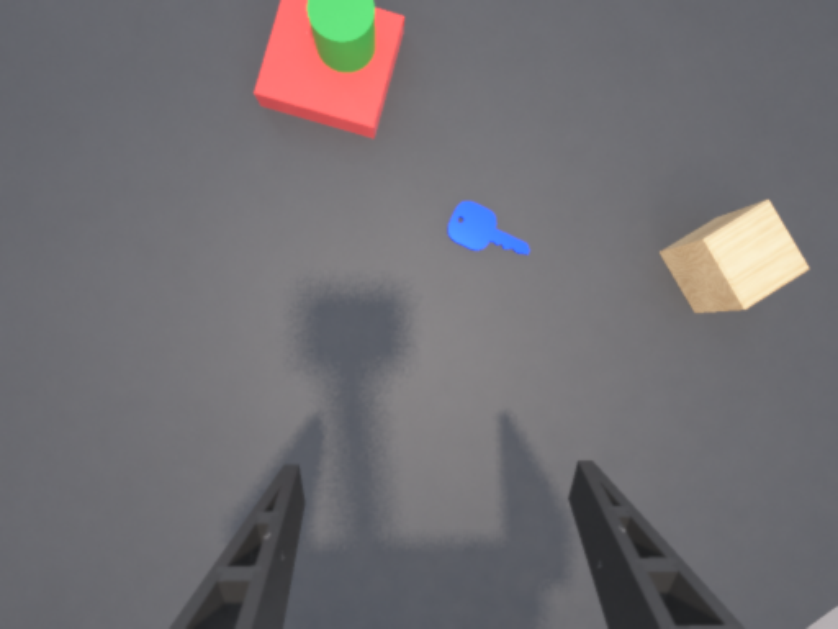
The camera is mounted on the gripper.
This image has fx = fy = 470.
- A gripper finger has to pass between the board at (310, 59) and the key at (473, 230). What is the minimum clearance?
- Approximately 63 mm
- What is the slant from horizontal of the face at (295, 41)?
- Approximately 0 deg
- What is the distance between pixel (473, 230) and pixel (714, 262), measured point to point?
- Approximately 127 mm
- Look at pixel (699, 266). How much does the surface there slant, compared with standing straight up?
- Approximately 0 deg
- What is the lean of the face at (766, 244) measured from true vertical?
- Approximately 90 deg
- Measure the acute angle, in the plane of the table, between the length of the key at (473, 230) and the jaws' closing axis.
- Approximately 25 deg
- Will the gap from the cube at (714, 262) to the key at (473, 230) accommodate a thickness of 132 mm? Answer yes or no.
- No
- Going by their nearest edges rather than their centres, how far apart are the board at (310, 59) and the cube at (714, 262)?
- Approximately 183 mm
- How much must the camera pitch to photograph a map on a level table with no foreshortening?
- Approximately 5 deg
